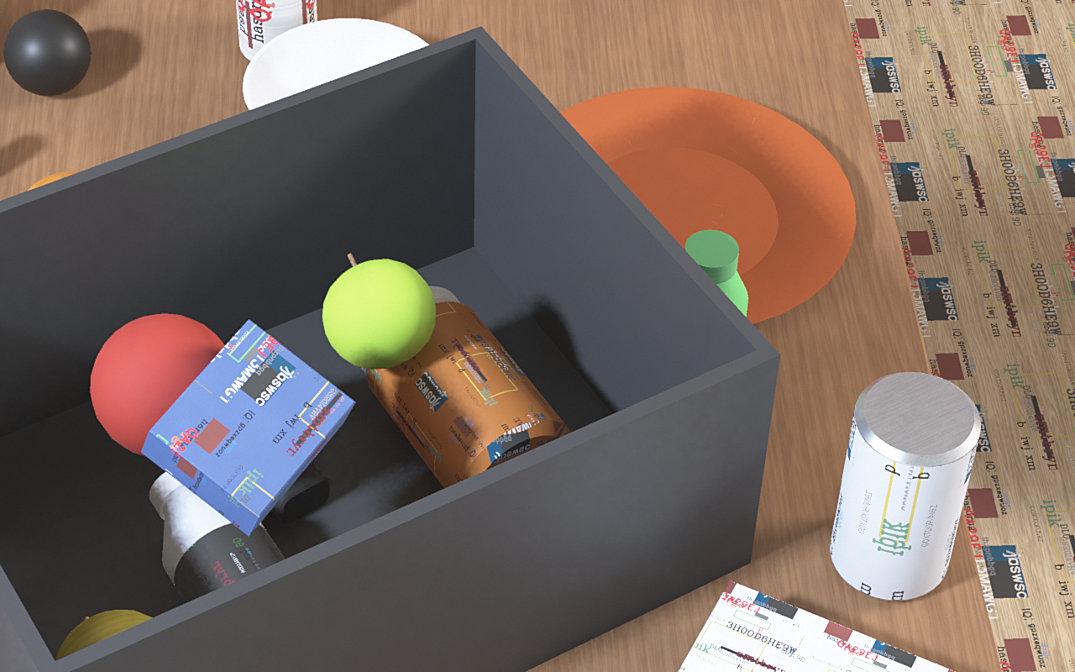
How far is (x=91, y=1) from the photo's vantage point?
1.67 metres

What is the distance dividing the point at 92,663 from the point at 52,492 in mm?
297

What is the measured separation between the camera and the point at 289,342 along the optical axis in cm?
144.7

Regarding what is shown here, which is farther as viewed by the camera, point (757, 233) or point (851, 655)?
point (757, 233)

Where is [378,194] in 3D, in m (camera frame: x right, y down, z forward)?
(-0.094, -0.084, 1.428)

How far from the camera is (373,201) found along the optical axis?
1.43 meters

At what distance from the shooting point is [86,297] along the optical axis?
1.35 meters

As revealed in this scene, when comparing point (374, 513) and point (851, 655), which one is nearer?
point (851, 655)

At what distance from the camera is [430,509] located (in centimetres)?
114.5

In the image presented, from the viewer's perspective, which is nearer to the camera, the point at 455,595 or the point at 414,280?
the point at 455,595

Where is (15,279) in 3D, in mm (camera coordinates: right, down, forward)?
(-285, -31, 1314)

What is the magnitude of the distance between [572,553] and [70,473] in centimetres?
31.6

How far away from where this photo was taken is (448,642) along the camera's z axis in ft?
4.03

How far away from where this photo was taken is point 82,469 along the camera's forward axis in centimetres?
137.4

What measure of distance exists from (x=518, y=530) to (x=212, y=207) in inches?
11.52

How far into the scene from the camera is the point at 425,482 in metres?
1.37

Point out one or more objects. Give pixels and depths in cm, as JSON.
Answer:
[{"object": "jar", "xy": [464, 398], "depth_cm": 132.2}, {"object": "box", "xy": [247, 427], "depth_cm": 120.2}]

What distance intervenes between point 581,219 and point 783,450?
0.18 metres
